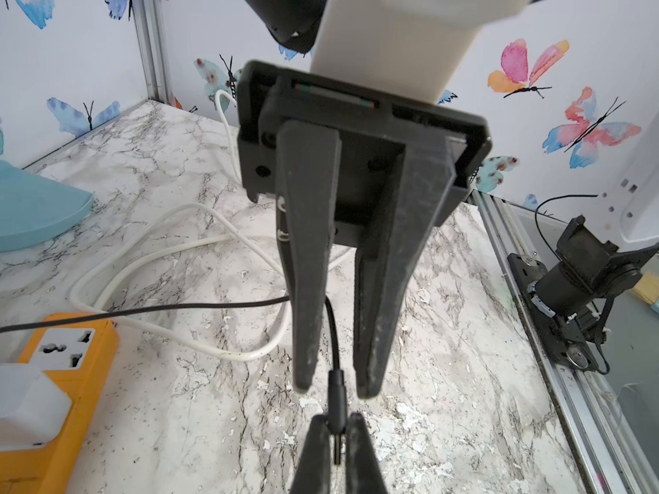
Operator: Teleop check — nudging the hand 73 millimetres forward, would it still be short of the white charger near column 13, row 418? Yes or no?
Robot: no
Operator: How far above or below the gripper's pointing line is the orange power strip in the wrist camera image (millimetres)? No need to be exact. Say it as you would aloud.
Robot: down by one hundred six millimetres
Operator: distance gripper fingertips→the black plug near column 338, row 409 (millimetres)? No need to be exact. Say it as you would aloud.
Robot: eleven millimetres
